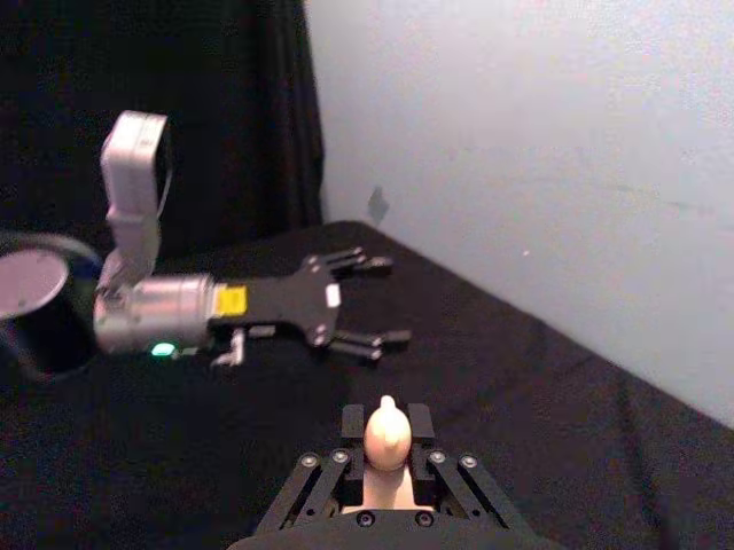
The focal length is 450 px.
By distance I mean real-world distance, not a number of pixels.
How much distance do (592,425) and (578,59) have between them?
334mm

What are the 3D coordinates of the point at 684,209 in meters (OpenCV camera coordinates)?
(0.267, -0.056, 0.374)

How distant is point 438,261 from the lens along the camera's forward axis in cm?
69.1

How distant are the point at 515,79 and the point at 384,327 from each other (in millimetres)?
313

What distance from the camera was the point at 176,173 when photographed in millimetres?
844

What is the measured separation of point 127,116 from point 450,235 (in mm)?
486

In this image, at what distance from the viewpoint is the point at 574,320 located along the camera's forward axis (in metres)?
0.504

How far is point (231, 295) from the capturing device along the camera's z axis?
1.119ft

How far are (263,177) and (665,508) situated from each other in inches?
32.67

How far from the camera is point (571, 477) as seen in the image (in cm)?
34.6

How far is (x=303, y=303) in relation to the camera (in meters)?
0.342

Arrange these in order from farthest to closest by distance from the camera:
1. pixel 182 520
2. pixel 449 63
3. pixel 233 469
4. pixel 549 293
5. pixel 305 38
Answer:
pixel 305 38 > pixel 449 63 > pixel 549 293 > pixel 233 469 > pixel 182 520

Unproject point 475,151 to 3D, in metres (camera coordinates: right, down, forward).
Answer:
(0.138, -0.155, 0.564)

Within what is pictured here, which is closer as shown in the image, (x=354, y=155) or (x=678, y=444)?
(x=678, y=444)

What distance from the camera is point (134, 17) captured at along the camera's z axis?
0.731m

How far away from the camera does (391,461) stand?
0.143 meters

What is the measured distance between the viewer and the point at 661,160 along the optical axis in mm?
380

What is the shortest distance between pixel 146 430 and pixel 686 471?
0.448 m

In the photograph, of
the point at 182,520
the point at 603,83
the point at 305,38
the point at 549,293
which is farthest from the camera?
the point at 305,38

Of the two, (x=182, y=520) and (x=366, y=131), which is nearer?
(x=182, y=520)

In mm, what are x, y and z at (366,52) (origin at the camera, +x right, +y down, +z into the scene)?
(2, -349, 702)

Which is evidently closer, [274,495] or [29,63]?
[274,495]

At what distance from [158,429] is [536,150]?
468mm
